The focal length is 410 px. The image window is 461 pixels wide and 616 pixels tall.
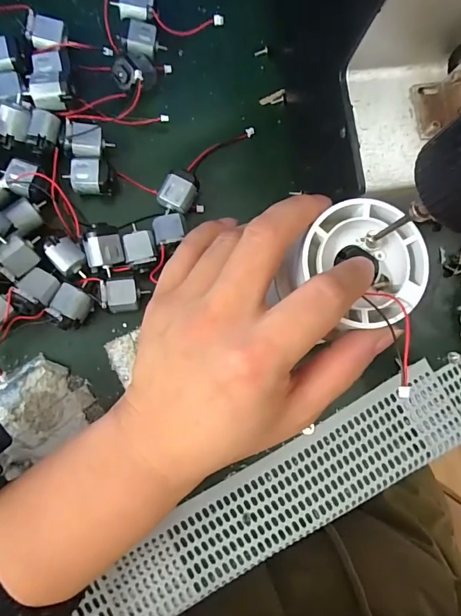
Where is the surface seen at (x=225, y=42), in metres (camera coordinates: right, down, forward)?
(-0.003, -0.169, 0.260)

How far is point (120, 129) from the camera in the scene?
249 mm

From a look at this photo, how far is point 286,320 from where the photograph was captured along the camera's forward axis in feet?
0.47

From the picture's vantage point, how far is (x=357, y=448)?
245 mm

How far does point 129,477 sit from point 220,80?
0.24 metres

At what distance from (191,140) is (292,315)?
0.16 metres

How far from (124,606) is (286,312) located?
7.65 inches

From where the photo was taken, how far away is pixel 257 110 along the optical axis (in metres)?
0.26

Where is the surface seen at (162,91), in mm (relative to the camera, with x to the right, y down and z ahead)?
(-42, -134, 253)

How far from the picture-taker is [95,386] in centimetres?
23.5

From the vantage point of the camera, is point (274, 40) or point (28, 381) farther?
point (274, 40)

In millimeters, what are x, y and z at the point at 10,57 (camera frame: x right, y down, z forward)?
(-123, -139, 227)

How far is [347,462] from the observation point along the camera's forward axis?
0.24m

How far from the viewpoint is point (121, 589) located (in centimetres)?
22.2

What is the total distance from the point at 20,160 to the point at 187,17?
0.459ft

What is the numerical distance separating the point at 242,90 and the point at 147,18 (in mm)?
68

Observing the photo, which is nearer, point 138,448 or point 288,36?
point 138,448

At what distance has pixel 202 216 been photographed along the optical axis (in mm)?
246

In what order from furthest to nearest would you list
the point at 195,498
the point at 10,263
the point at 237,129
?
the point at 237,129, the point at 195,498, the point at 10,263

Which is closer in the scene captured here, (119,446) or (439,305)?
(119,446)

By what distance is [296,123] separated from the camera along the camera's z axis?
10.16 inches

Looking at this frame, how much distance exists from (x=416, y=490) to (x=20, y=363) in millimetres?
344

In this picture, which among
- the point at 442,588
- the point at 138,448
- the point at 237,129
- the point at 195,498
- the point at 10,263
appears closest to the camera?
the point at 138,448
